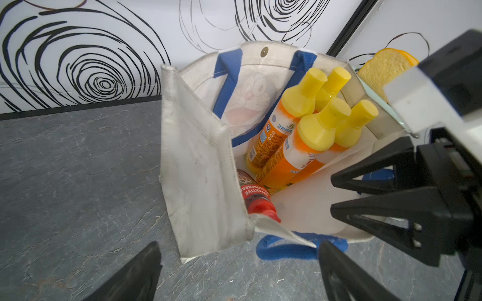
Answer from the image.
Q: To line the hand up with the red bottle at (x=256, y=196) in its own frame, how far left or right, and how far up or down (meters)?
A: right by 0.019 meters, then down by 0.036 meters
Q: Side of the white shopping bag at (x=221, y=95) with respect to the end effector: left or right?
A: left
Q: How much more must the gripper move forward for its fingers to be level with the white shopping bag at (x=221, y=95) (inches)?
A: 7.1 inches
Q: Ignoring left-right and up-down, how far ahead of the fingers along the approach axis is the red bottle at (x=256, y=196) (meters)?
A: 0.083 meters
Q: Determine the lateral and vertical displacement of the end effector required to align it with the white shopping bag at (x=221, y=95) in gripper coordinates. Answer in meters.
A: left by 0.024 meters, then up by 0.048 meters
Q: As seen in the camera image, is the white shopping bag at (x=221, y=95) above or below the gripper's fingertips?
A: above
